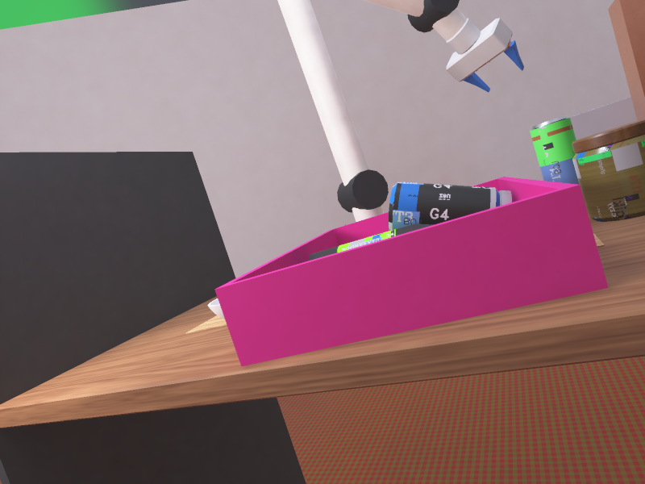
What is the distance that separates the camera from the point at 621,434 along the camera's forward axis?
124.9 cm

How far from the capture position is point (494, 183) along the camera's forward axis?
665 mm

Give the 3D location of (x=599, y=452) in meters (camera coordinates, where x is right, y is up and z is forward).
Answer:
(0.787, -0.597, 1.209)

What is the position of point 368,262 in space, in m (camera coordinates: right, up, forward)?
(0.036, -0.016, 0.340)

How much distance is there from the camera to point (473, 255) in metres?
0.32

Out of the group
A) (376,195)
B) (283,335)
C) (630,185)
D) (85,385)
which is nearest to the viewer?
(283,335)

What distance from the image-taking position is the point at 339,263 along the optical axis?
1.139ft

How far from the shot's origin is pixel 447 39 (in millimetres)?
888

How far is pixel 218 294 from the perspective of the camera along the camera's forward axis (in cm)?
38.3

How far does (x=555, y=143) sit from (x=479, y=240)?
37.8 cm

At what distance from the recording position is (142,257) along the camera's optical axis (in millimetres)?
836

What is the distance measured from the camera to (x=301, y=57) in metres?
0.78

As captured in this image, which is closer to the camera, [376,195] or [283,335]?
[283,335]

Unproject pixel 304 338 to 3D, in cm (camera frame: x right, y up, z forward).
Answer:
(-1.6, -8.3, 36.7)

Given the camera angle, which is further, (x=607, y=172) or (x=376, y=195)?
(x=376, y=195)

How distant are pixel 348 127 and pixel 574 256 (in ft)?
1.80

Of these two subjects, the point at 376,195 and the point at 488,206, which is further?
the point at 376,195

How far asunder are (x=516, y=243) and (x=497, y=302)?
0.152ft

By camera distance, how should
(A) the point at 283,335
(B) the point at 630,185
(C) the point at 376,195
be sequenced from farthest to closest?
(C) the point at 376,195
(B) the point at 630,185
(A) the point at 283,335

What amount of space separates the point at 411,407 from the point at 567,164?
142.2cm

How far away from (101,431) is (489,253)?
0.67 metres

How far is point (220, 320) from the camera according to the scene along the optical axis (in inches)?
25.78

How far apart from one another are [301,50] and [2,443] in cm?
75.7
